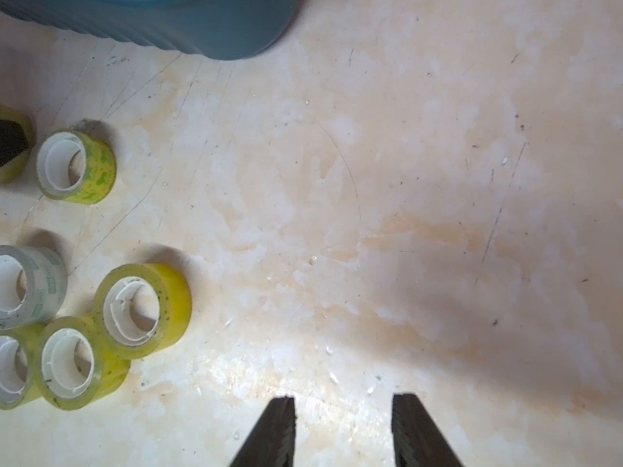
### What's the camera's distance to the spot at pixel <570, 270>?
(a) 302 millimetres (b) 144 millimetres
(b)

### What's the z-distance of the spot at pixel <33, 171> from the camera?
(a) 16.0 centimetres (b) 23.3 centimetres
(b)

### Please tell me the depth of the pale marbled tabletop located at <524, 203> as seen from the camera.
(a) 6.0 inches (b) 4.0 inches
(a)

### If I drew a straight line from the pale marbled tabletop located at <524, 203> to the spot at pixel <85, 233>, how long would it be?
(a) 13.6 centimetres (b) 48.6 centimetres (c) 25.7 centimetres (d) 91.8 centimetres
(c)

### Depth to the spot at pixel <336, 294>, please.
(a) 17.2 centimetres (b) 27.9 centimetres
(a)

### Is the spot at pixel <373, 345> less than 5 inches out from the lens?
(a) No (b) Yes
(a)

